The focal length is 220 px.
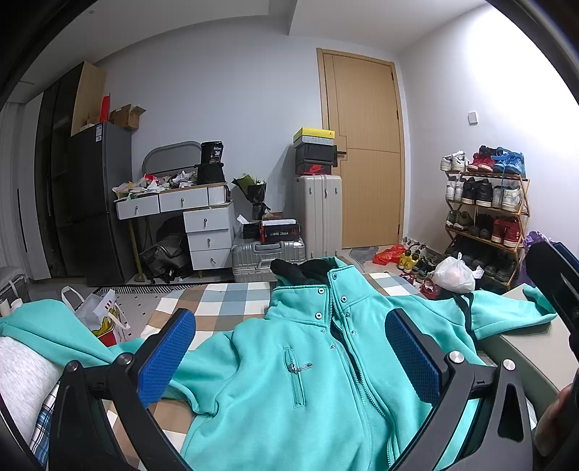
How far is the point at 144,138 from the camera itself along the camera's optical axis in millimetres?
1494

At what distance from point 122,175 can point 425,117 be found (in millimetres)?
2717

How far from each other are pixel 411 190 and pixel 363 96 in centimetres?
106.3

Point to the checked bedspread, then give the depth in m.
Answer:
(224, 300), 0.511 m

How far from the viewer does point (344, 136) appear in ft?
5.942

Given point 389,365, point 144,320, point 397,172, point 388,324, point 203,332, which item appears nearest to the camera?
point 388,324

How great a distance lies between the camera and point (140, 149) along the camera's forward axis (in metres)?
1.516

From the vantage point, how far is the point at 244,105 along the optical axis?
158.7 centimetres

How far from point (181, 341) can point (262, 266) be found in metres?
1.235

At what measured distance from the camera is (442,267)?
108.9 cm

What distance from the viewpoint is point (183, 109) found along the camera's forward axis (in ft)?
4.907

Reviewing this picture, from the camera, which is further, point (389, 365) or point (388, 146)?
point (388, 146)

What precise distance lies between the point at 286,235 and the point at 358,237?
41.36 inches

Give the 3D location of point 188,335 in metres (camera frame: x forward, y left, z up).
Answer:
(0.096, 0.049, -0.042)

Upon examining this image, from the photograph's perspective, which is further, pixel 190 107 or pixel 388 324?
pixel 190 107

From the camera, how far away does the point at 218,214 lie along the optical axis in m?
1.443

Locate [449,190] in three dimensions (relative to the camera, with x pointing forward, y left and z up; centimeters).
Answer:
(120.3, -109.9, 40.6)

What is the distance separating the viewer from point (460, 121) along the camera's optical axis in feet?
3.677
